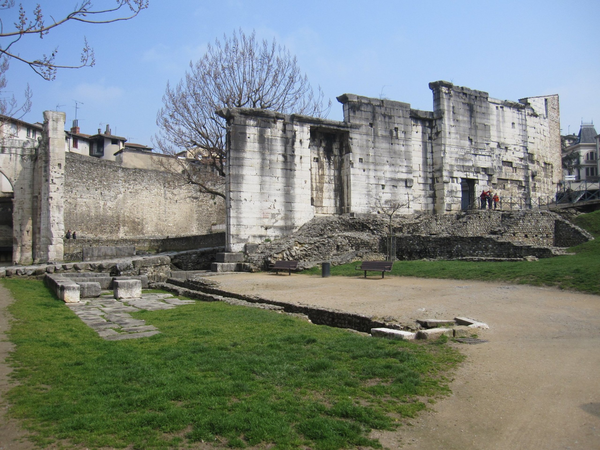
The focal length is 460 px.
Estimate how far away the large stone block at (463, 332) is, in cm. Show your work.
Edges: (452, 331), (477, 330)
Real span ≈ 35.7 cm
Apparent span = √((477 − 452)² + (331 − 330)²) = 25 px
Depth = focal length × real span ÷ apparent span = 460 × 35.7 ÷ 25 = 656.9 cm
